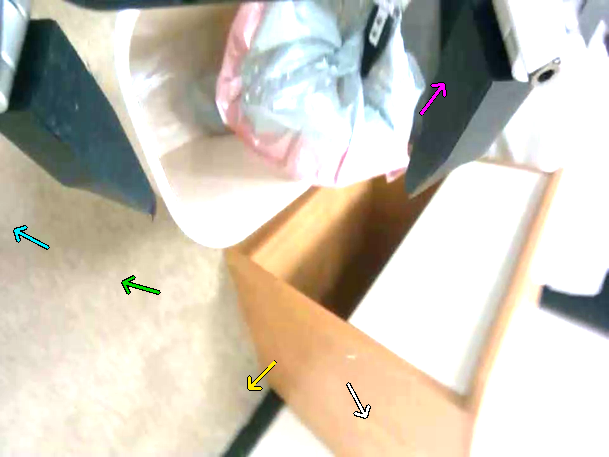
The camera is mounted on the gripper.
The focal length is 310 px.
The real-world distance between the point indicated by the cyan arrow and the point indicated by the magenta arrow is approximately 487 millimetres.
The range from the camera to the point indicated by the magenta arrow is 92 millimetres.
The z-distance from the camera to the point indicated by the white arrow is 463 millimetres.
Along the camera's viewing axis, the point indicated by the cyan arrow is 376 millimetres out.
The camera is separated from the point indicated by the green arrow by 477 millimetres.
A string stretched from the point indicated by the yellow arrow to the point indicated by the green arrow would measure 347 millimetres.
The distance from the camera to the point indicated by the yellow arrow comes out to 704 millimetres.
